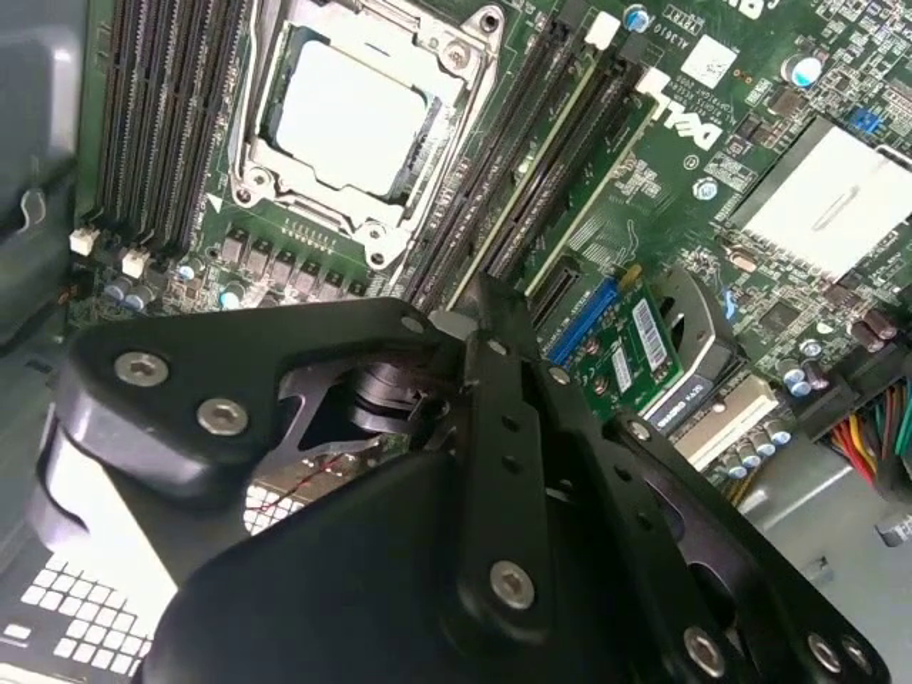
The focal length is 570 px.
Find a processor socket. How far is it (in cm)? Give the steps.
Pixel: (375, 89)
Edge pixels: (264, 55), (460, 149)
Span in pixels = √((460 - 264)² + (149 - 55)²) = 217 px
Real span ≈ 7.0 cm
Depth = focal length × real span / span in pixels = 570 × 7.0 / 217 = 18.4 cm
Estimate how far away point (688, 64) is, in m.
0.177
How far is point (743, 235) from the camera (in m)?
0.208
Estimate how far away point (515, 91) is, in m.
0.184
